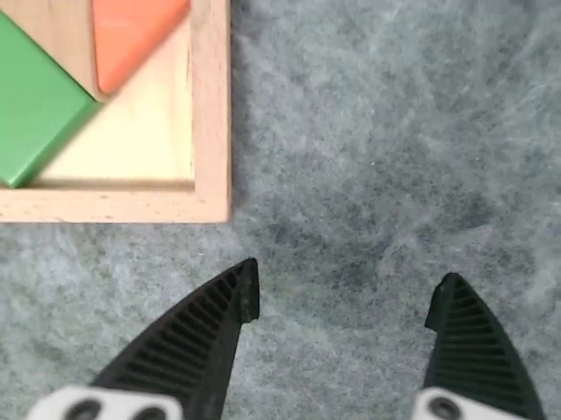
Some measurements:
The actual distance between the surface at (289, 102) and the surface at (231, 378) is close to 10 centimetres.
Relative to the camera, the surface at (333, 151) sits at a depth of 13 centimetres.
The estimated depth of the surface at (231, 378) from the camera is 14 centimetres.
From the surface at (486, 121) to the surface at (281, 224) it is 7 centimetres.
